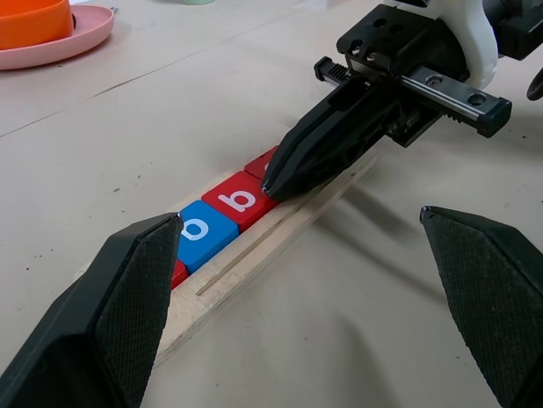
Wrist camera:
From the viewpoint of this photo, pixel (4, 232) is 18 cm away.
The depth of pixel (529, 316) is 6 cm.
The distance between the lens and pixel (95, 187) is 21 cm.
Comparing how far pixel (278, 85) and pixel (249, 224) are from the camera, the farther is pixel (278, 85).
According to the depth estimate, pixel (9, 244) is 18 cm from the camera.
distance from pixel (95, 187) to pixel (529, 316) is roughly 21 cm
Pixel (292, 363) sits 13 cm from the camera.
